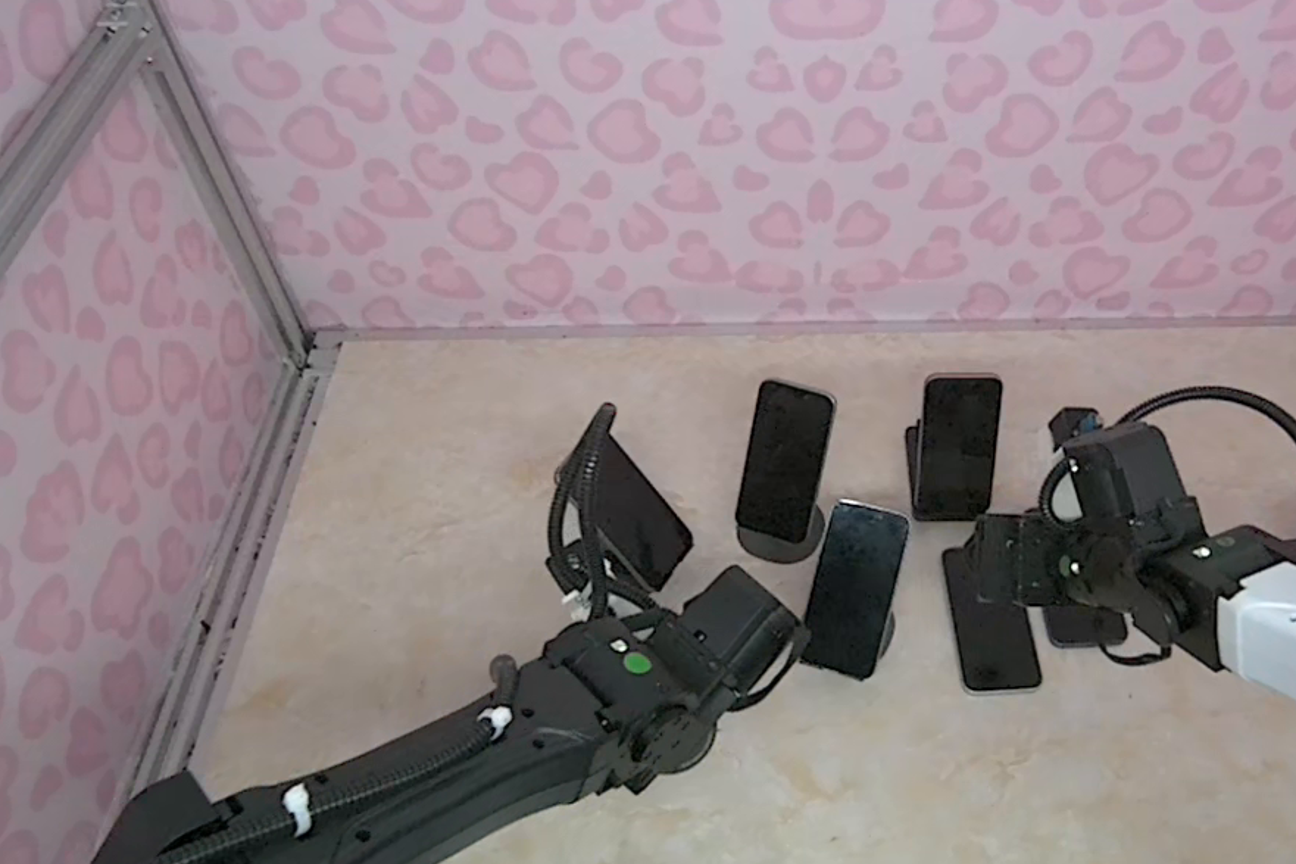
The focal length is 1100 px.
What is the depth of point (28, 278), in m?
0.836
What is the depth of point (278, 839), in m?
0.448
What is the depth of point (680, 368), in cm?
119.9
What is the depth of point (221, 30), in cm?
97.7
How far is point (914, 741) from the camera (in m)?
0.927
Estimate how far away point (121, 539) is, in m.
0.954
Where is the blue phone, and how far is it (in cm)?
(986, 579), 81.9 cm
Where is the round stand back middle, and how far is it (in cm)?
(768, 545), 104.4 cm
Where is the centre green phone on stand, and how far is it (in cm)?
(859, 562), 94.0 cm
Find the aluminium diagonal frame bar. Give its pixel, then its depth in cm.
(116, 61), 88.3 cm
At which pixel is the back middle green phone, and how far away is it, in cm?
(789, 429), 96.8 cm
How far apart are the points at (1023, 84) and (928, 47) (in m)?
0.102
